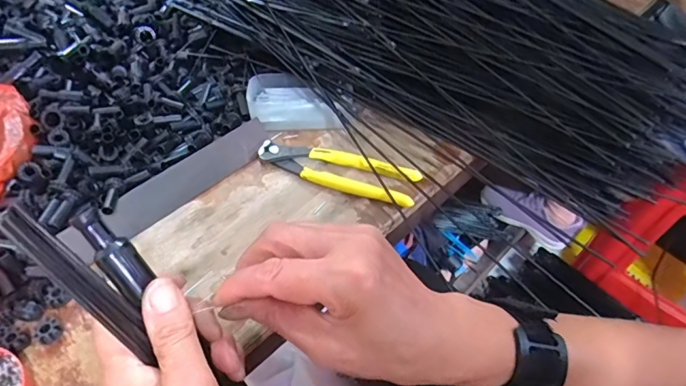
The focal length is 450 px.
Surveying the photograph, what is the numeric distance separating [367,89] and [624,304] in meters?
0.978

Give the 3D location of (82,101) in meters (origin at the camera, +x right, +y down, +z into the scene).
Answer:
(-0.285, -0.100, 0.497)

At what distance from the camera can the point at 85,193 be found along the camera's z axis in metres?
0.409

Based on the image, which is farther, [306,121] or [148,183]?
[306,121]

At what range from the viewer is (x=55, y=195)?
403 millimetres

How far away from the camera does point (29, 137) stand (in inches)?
16.75

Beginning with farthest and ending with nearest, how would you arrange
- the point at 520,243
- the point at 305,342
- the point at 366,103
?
the point at 520,243 > the point at 366,103 > the point at 305,342

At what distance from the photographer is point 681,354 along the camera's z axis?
283 mm

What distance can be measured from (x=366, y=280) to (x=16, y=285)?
311 mm

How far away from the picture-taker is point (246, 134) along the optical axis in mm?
489

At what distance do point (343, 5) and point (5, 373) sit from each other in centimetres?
46.5

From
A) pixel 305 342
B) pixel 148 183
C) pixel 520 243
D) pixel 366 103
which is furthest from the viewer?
pixel 520 243

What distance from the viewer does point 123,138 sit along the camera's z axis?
466mm

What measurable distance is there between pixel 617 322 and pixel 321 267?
0.709ft

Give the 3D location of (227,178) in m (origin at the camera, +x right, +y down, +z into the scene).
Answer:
(-0.119, -0.015, 0.467)

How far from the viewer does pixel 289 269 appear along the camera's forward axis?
222mm

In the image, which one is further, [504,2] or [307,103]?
[307,103]

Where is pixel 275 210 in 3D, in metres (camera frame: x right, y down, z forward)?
(-0.065, 0.017, 0.439)

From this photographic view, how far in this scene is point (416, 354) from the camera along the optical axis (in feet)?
0.768

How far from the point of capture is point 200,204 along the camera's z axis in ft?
1.459

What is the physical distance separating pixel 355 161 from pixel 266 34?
0.192 m

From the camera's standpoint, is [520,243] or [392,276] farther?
[520,243]

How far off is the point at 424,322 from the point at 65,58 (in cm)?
52.1
